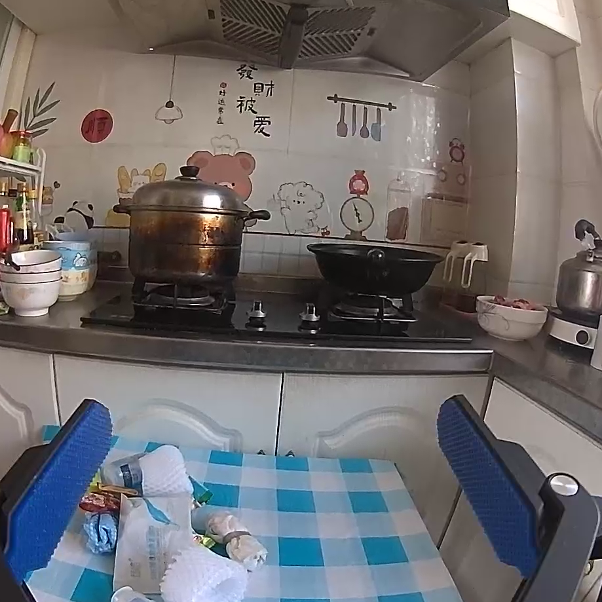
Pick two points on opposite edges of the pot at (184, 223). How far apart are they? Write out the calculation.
Physical span ≈ 27.6 cm
Edges: (131, 200), (239, 268)
Span in the image = √((239 - 131)² + (268 - 200)²) = 128 px
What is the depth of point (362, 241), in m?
1.18
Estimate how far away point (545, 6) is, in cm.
70.5
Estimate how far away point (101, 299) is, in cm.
83.4
